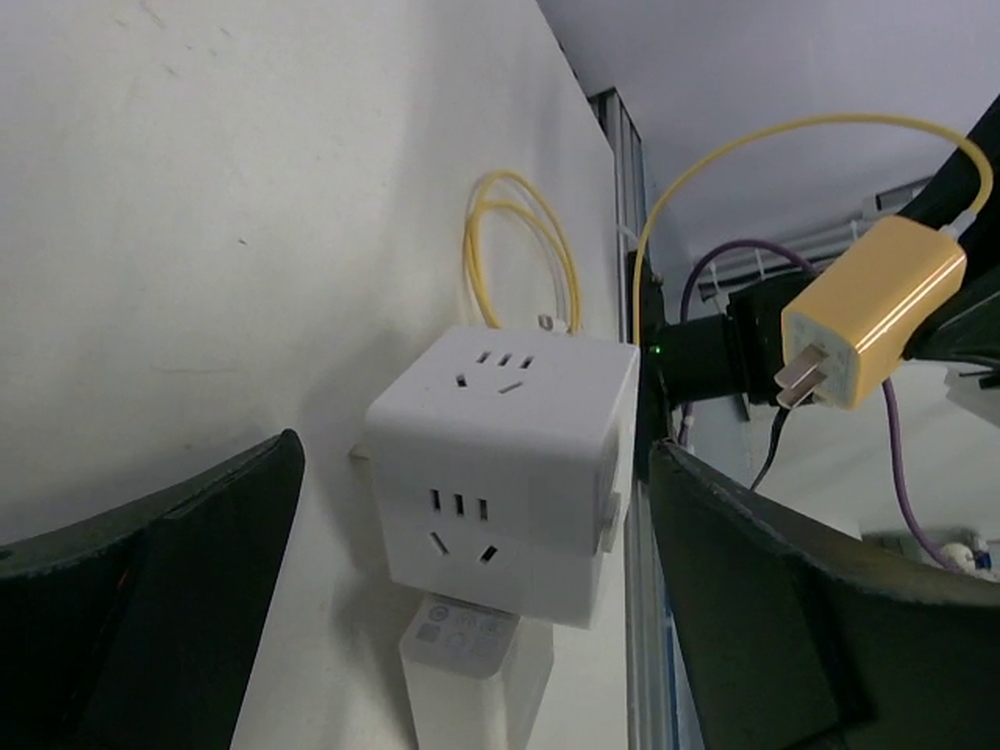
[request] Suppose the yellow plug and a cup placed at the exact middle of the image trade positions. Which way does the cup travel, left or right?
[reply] right
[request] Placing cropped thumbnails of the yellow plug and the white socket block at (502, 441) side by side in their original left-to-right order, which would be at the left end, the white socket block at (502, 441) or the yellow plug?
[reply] the white socket block
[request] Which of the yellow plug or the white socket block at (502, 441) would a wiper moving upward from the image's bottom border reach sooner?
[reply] the white socket block
